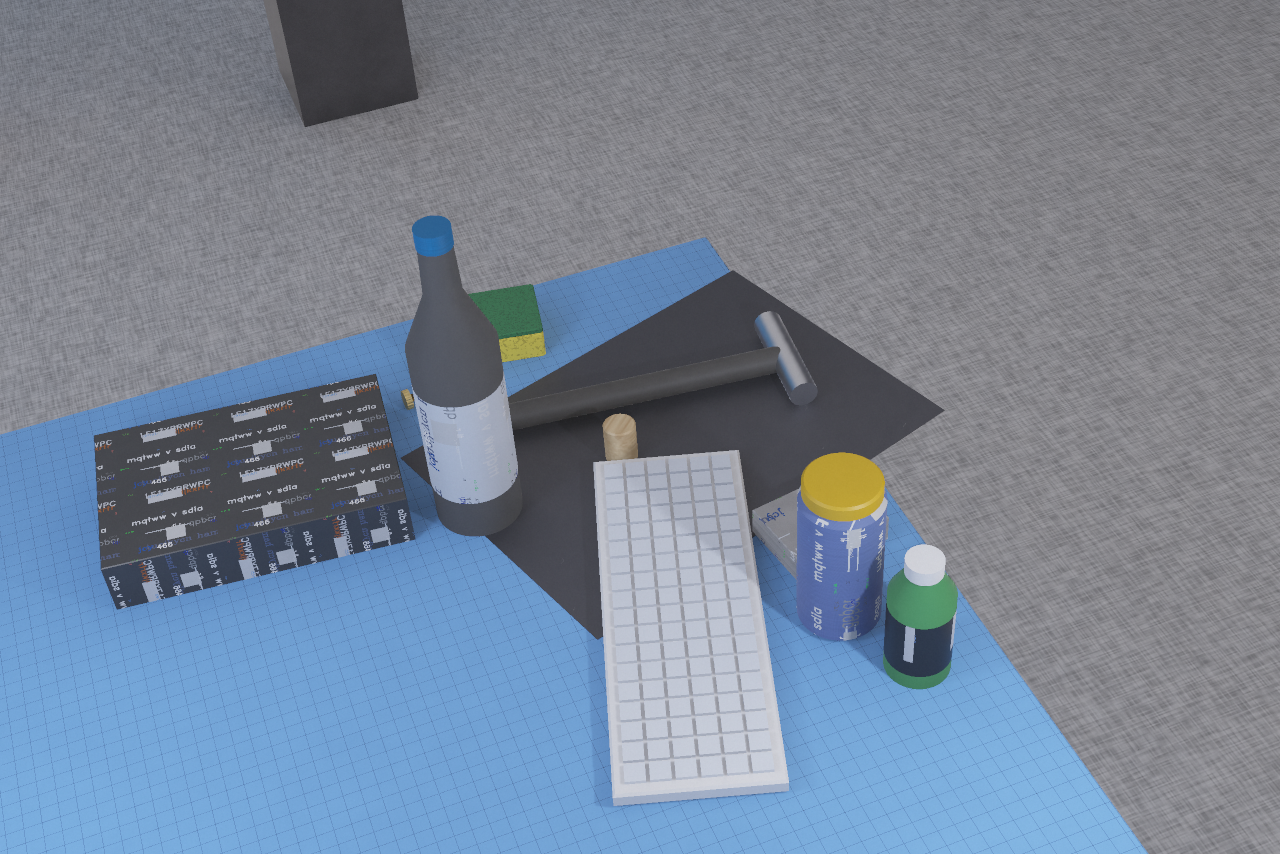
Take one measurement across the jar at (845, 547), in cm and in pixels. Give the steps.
Actual size ≈ 6.6 cm
Edge pixels: (797, 547), (884, 547)
Size in pixels = 884 - 797 = 87 px
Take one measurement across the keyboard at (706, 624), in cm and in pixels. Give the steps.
Actual size ≈ 12.9 cm
Edge pixels: (603, 634), (764, 620)
Size in pixels = sqrt((764 - 603)^2 + (634 - 620)^2) = 162 px
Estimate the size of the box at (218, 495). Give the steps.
Actual size ≈ 25.5 cm
Edge pixels: (98, 524), (395, 454)
Size in pixels = sqrt((395 - 98)^2 + (524 - 454)^2) = 305 px
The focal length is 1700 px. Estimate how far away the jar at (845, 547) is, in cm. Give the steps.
Distance from the camera = focal length * actual size / size in pixels = 1700 * 6.6 / 87 = 129.0 cm
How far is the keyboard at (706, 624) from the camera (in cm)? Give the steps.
Distance from the camera = focal length * actual size / size in pixels = 1700 * 12.9 / 162 = 135.4 cm
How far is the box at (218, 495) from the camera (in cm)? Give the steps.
Distance from the camera = focal length * actual size / size in pixels = 1700 * 25.5 / 305 = 142.1 cm
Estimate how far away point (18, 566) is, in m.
1.477
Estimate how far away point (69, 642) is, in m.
1.409
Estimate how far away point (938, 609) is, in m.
1.265
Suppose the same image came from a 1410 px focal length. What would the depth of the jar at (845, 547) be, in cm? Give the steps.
Distance from the camera = focal length * actual size / size in pixels = 1410 * 6.6 / 87 = 107.0 cm
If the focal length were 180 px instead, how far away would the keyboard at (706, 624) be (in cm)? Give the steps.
Distance from the camera = focal length * actual size / size in pixels = 180 * 12.9 / 162 = 14.3 cm
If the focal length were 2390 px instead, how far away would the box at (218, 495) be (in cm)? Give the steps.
Distance from the camera = focal length * actual size / size in pixels = 2390 * 25.5 / 305 = 199.8 cm
